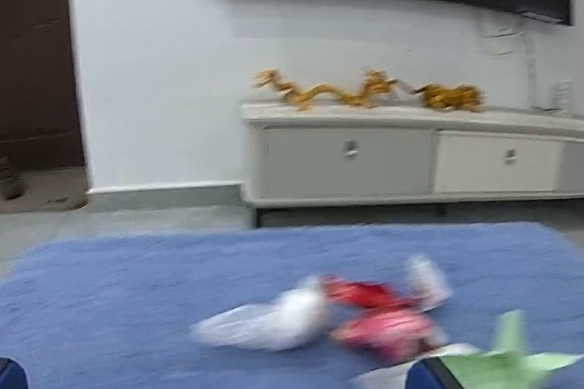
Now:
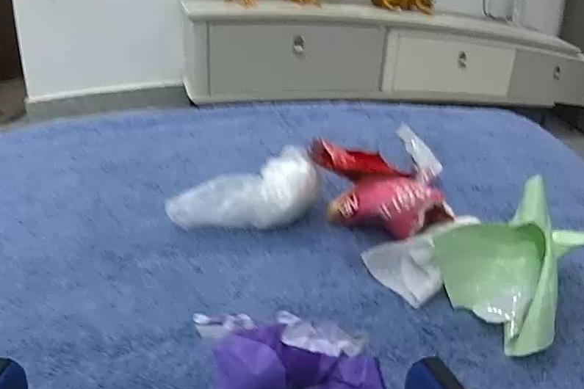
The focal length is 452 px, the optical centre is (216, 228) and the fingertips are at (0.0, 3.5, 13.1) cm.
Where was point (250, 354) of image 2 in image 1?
out of view
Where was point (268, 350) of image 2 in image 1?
out of view
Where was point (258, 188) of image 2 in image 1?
[272, 317]
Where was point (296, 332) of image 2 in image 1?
out of view
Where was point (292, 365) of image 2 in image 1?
out of view
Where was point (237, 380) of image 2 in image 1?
out of view
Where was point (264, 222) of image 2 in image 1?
[277, 346]
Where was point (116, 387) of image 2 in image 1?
out of view
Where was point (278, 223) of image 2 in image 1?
[289, 346]
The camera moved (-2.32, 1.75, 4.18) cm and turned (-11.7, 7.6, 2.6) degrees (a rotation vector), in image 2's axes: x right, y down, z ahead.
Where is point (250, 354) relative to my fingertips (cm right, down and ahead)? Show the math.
Same point in image 1: out of view, so can't triangulate
Depth by eye ≈ 14.8 cm
Right of the camera ≈ 1.1 cm
Down from the camera ≈ 4.3 cm
From the fingertips = (right, down, depth) - fingertips = (1.1, 4.3, 14.8) - (0.0, 3.5, 13.1) = (1.1, 0.8, 1.7) cm
Between the fingers? maybe
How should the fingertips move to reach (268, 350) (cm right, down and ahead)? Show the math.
Same point in image 1: out of view, so can't triangulate
Depth by eye ≈ 14.7 cm
Right of the camera = (x - centre x) * depth / focal length = (268 - 216) * 14.7 / 452 = 1.7 cm
Down from the camera = (y - centre y) * depth / focal length = (350 - 228) * 14.7 / 452 = 4.0 cm
From the fingertips = (right, down, depth) - fingertips = (1.7, 4.0, 14.7) - (0.0, 3.5, 13.1) = (1.7, 0.5, 1.6) cm
Between the fingers? maybe
